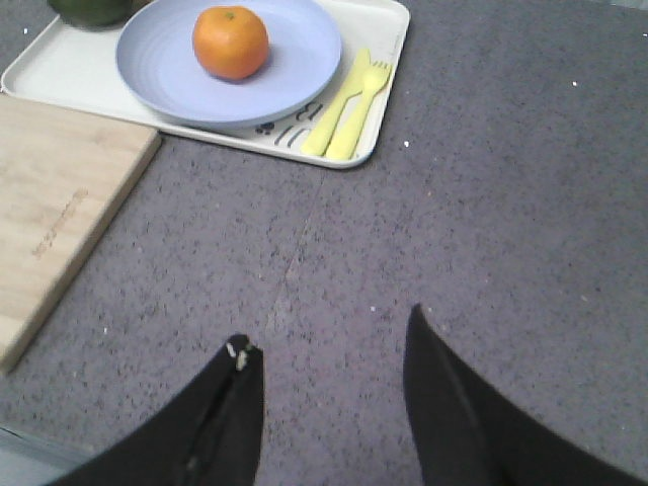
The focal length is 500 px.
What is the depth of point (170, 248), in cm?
40.2
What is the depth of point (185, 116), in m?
0.448
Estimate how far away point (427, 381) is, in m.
0.093
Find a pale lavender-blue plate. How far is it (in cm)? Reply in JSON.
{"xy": [289, 71], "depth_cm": 52.8}
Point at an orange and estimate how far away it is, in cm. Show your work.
Location: (231, 42)
Opposite edges: (193, 43), (268, 43)
Apparent size = 268 − 193 = 75 px
Physical size ≈ 7.1 cm
Distance from the camera = focal length × physical size ÷ apparent size = 500 × 7.1 ÷ 75 = 47.3 cm
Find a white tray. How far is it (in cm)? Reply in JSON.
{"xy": [390, 61], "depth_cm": 53.8}
